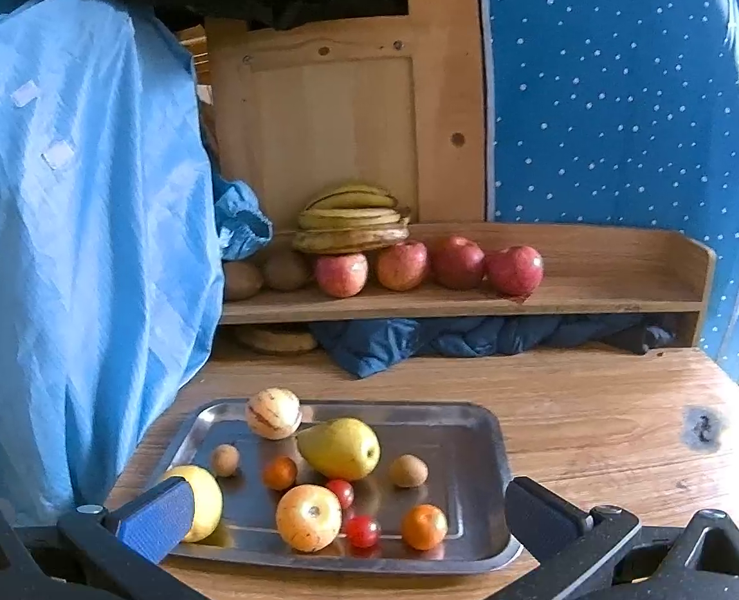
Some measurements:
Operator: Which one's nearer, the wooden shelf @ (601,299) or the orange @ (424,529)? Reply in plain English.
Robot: The nearer one is the orange.
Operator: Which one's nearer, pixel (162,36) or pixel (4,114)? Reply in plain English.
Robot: The nearer one is pixel (4,114).
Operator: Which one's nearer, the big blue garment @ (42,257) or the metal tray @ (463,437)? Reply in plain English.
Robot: The nearer one is the big blue garment.
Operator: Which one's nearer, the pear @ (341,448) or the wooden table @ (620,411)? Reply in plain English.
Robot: The nearer one is the pear.
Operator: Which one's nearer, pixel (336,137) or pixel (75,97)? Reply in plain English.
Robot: The nearer one is pixel (75,97).
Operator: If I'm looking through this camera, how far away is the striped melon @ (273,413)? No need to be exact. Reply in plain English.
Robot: Roughly 0.41 m from the viewpoint.
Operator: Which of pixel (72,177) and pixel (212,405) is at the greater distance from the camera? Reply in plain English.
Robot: Pixel (212,405) is deeper.
